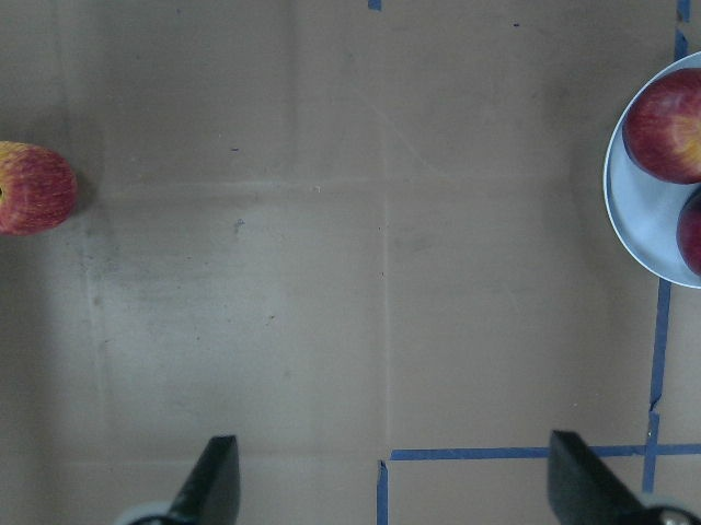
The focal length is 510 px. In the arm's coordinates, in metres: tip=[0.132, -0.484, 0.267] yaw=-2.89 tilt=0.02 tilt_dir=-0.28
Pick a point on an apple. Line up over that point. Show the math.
Apple: at (37, 179)
Where the gripper would land: (374, 299)
Error right in the picture ~ -0.239 m
Error up in the picture ~ 0.101 m
Picture right, in the arm's axes = (cos(yaw), sin(yaw)) = (cos(-2.89), sin(-2.89)) = (-0.969, -0.249)
Picture up, in the arm's axes = (-sin(yaw), cos(yaw)) = (0.249, -0.969)
Move = error right * picture right + error up * picture up = -0.239 * (-0.969, -0.249) + 0.101 * (0.249, -0.969) = (0.257, -0.038) m
New position = tip + move = (0.132, -0.484) + (0.257, -0.038) = (0.389, -0.522) m
Length of the move = sqrt(0.257**2 + (-0.038)**2) = 0.260 m
Already lined up (within 0.02 m)? 0.260 >= 0.02, so no
